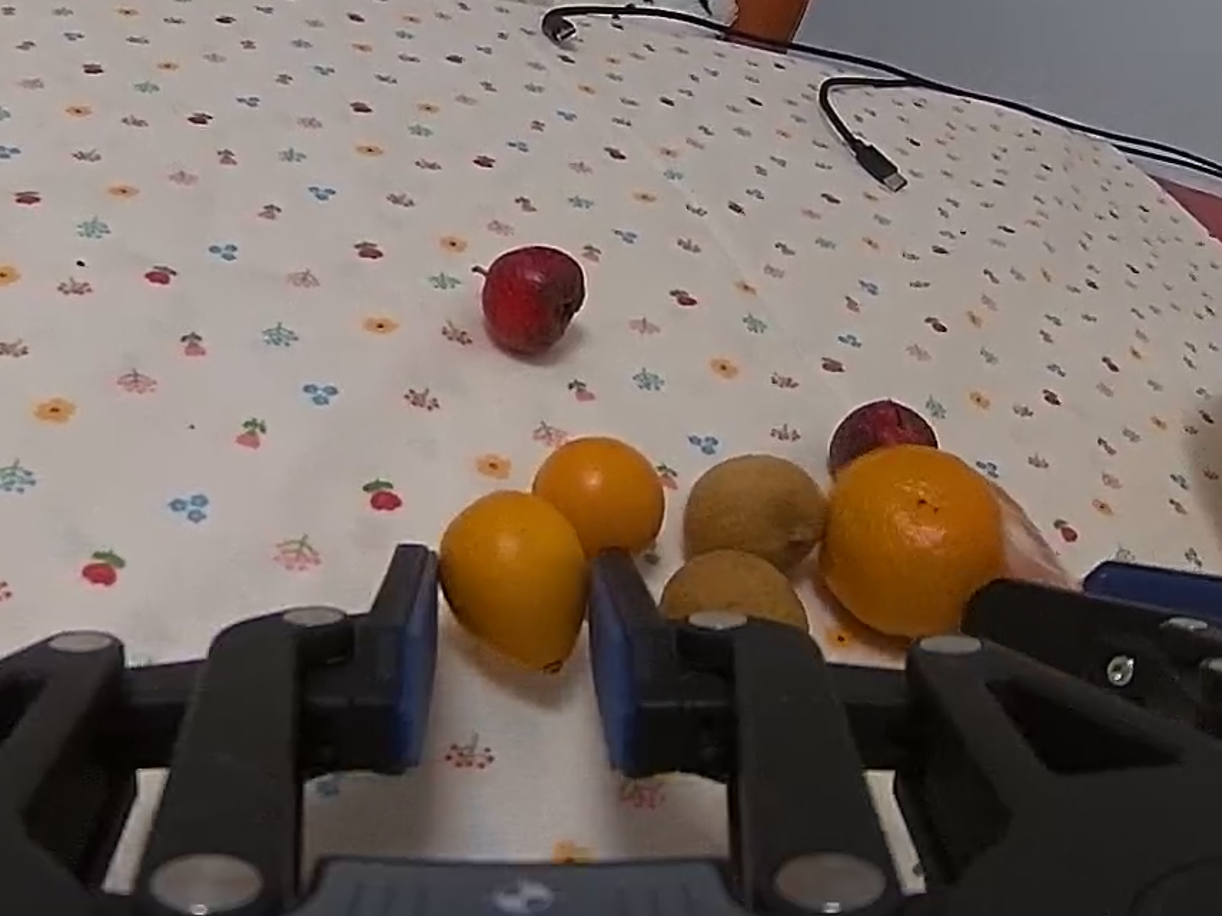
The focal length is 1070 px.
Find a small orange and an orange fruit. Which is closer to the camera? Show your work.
Small orange: pixel (510, 550), depth ≈ 15.3 cm
Orange fruit: pixel (915, 537), depth ≈ 19.2 cm
Compare the depths: 15.3 < 19.2
Closer to the camera: small orange
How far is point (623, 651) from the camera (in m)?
0.11
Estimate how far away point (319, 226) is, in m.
0.28
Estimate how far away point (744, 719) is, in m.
0.09
